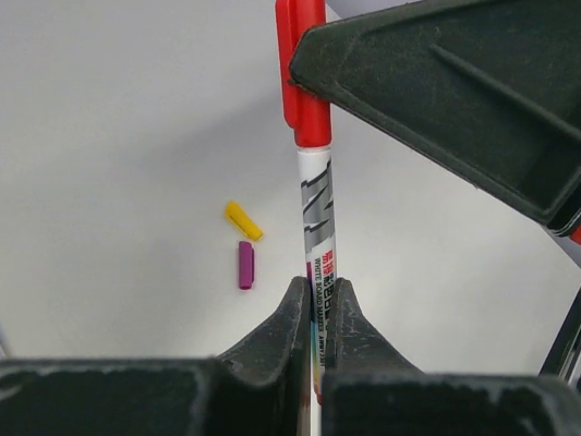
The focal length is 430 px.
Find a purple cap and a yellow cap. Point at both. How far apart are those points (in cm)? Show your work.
Purple cap: at (245, 265), depth: about 36.5 cm
Yellow cap: at (244, 220), depth: about 38.5 cm
Gap across the image: about 3.9 cm
Depth gap = 38.5 - 36.5 = 2.0 cm
Total distance = sqrt(gap across the image^2 + depth gap^2) = sqrt(3.9^2 + 2.0^2) = 4.4 cm
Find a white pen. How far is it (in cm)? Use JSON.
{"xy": [315, 208], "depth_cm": 12.8}
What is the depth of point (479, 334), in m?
0.452
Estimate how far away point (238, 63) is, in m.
0.483
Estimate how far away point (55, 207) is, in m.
0.327
